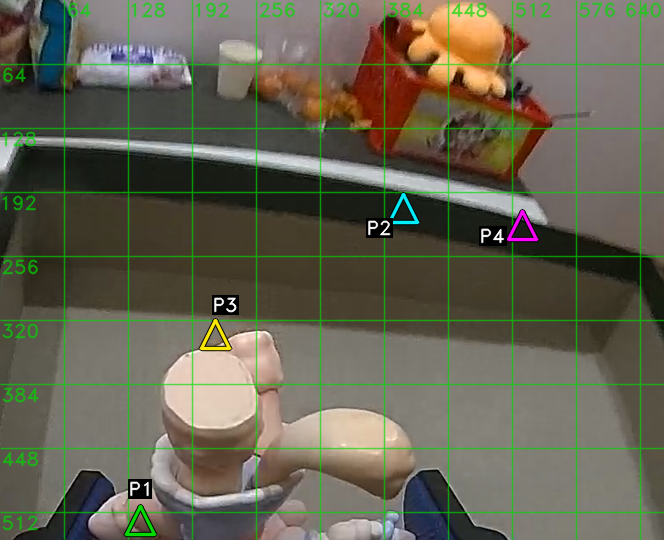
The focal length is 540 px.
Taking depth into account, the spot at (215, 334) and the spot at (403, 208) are 83 mm apart.
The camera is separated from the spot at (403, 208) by 198 mm.
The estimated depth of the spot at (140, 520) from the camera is 81 mm.
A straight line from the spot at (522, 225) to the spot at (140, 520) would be 184 mm long.
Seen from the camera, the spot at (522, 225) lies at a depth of 214 mm.
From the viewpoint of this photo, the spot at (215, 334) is 191 mm away.
